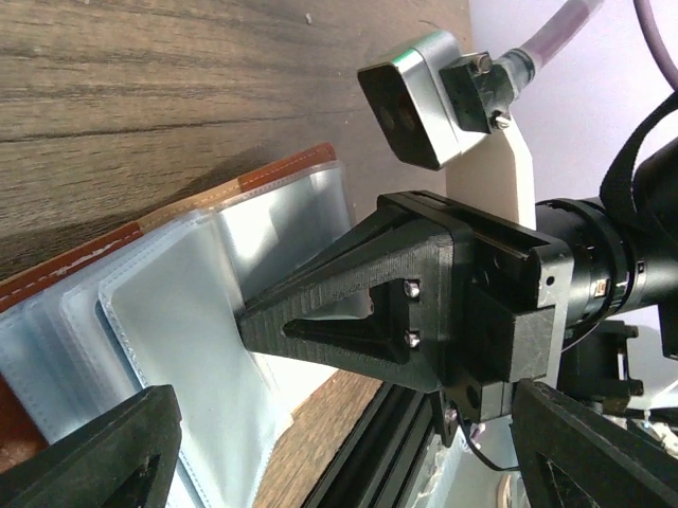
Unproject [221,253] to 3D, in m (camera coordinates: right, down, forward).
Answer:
(-0.041, -0.001, 0.141)

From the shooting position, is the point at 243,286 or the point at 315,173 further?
the point at 315,173

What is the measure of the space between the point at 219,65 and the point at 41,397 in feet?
0.417

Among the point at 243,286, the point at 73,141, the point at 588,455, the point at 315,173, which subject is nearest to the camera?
the point at 588,455

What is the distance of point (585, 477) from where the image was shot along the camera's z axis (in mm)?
67

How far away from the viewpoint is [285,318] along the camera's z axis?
0.148 metres

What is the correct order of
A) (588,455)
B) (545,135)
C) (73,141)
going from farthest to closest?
(545,135) > (73,141) > (588,455)

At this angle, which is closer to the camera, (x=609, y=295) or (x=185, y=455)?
(x=185, y=455)

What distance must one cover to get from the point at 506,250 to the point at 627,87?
1.855ft

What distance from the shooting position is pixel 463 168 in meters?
0.169

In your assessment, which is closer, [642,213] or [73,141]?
[73,141]

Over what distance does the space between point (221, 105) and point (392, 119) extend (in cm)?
6.6

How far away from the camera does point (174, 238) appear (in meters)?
0.125

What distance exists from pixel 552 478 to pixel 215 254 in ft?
0.362

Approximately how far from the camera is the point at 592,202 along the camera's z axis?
0.184 m

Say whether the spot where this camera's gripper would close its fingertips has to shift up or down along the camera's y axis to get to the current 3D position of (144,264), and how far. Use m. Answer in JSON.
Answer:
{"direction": "up", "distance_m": 0.033}

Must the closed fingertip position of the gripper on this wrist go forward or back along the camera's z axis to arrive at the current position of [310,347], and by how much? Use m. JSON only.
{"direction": "forward", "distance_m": 0.057}

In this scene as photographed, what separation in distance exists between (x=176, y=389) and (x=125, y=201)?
59mm

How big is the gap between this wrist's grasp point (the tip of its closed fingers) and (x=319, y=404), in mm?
127

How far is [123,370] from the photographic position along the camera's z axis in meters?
0.105

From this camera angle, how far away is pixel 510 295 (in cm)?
13.9

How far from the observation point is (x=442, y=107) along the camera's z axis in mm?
137

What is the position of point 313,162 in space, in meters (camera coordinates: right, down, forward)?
(-0.013, -0.041, 0.181)

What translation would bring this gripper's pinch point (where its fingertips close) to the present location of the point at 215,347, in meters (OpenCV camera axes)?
(-0.043, -0.005, 0.041)

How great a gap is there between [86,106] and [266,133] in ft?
0.258

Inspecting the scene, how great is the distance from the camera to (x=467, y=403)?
15.1 cm

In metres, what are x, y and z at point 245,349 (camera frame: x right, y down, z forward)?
(-0.035, 0.033, 0.149)
